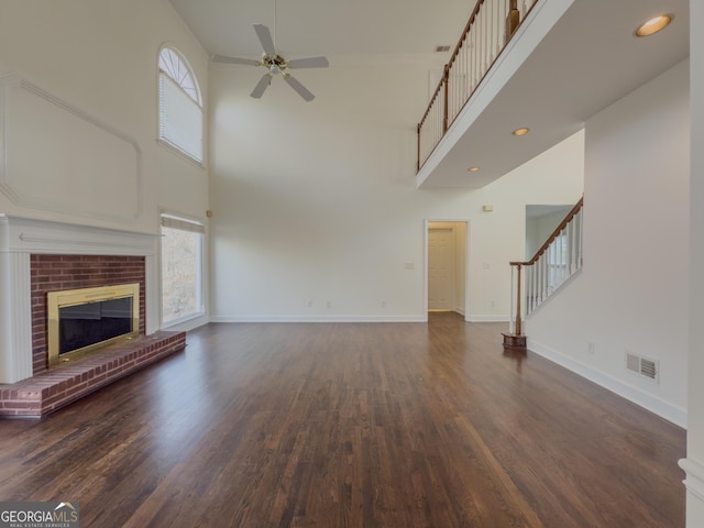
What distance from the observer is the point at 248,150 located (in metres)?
6.17

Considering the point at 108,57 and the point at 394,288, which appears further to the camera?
the point at 394,288

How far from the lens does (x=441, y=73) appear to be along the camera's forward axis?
19.9 feet

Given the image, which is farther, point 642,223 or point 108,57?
point 108,57

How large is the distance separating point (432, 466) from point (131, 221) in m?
4.26

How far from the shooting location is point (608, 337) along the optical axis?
117 inches

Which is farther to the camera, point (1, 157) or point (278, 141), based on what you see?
point (278, 141)

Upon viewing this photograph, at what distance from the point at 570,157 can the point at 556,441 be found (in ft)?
19.2

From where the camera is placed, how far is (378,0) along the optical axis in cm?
480

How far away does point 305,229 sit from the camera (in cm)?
619

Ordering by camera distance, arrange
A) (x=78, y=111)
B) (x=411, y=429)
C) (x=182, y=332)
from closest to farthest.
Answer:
(x=411, y=429), (x=78, y=111), (x=182, y=332)

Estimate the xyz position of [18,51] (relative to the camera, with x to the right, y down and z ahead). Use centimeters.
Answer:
(-278, -177, 264)

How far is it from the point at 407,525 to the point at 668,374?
7.81 feet

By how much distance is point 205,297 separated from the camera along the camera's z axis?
6.07 metres

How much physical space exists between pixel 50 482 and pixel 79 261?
2337 mm

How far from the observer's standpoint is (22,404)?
239 centimetres

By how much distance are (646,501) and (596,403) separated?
4.03 feet

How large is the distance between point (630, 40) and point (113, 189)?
4.88 m

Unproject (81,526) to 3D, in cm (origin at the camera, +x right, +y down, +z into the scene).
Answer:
(-121, 118, 143)

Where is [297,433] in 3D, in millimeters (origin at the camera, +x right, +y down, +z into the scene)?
(-374, 1167, 2180)

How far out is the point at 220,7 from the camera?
193 inches

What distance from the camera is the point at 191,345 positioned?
179 inches

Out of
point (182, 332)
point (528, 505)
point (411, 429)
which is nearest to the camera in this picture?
point (528, 505)
